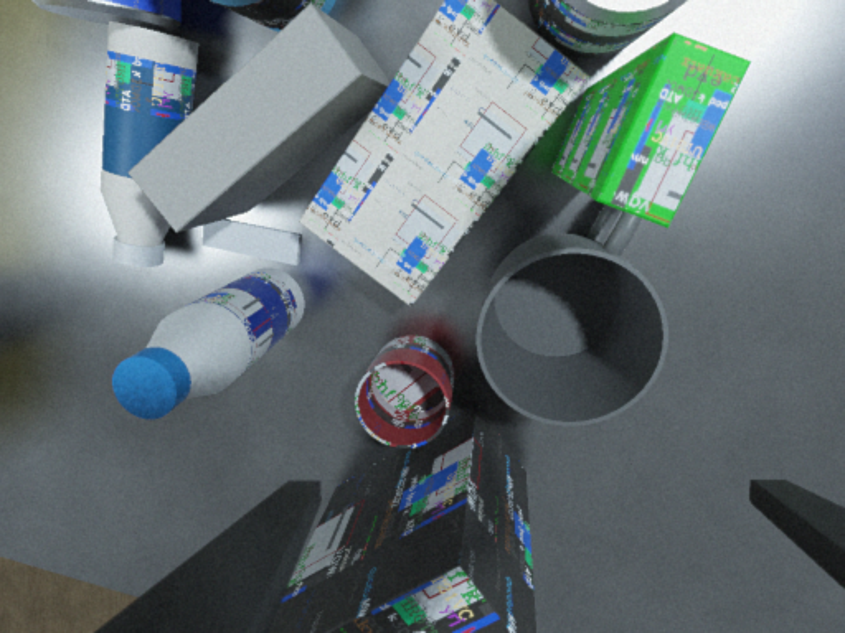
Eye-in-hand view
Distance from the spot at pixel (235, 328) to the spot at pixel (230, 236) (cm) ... 10.7
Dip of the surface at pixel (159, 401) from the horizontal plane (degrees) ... 0
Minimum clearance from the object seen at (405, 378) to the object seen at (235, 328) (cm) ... 5.7
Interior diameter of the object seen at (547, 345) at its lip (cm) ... 8.8
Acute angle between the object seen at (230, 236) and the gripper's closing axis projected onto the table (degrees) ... 11
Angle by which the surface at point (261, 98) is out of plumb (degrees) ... 90
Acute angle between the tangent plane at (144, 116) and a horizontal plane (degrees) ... 25
